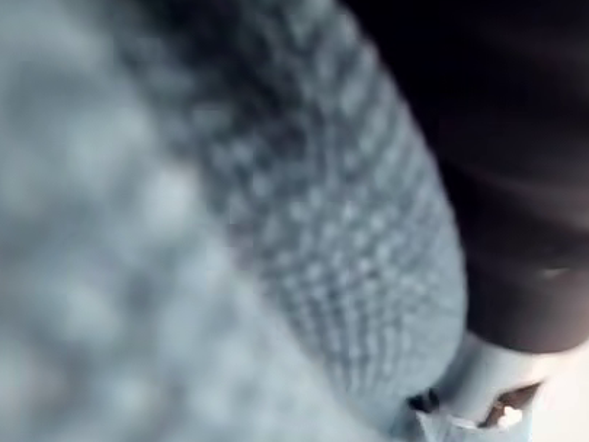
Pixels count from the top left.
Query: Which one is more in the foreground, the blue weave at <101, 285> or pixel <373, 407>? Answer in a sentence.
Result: It's the blue weave at <101, 285>.
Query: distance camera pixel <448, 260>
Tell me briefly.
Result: About 5.9 cm from the camera.
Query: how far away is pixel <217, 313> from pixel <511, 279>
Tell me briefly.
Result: About 6.1 cm.
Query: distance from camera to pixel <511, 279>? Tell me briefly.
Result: About 7.8 cm.
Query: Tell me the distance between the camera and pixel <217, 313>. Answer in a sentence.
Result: It's roughly 4.0 cm from the lens.
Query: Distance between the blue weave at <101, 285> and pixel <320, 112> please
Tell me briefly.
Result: Around 2.7 cm.
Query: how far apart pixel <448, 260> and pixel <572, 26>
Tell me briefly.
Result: About 4.5 cm, straight-line.
